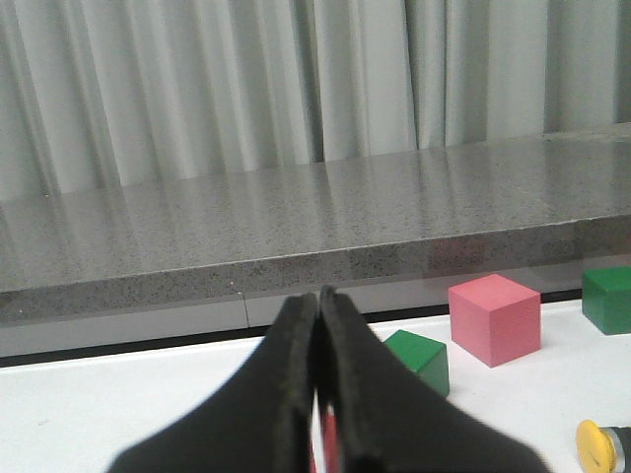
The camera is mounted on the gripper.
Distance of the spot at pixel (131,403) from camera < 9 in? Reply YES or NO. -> NO
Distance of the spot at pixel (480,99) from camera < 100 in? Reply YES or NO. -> YES
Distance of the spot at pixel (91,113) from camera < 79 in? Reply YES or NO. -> YES
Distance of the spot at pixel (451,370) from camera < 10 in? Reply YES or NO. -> NO
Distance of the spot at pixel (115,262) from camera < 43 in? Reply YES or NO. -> YES
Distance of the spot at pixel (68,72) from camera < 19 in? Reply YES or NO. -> NO
